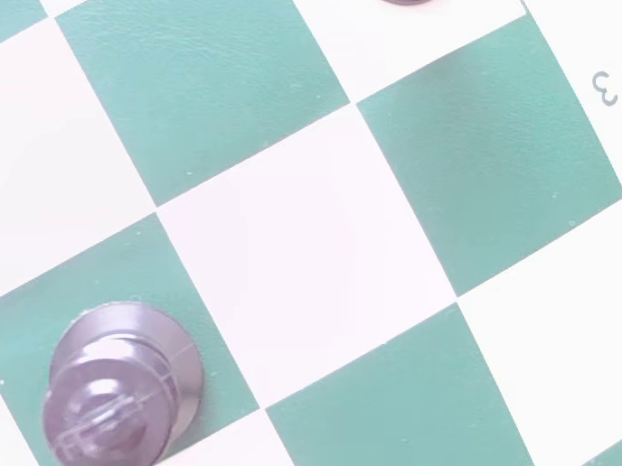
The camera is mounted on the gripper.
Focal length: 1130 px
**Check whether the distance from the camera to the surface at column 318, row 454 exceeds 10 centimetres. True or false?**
true

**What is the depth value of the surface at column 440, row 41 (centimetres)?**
~18.9 centimetres

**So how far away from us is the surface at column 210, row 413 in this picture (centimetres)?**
~18.2 centimetres

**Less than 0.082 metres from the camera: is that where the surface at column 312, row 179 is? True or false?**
false

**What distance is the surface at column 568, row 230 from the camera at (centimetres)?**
~19.0 centimetres

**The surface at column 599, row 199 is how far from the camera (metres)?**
~0.191 metres

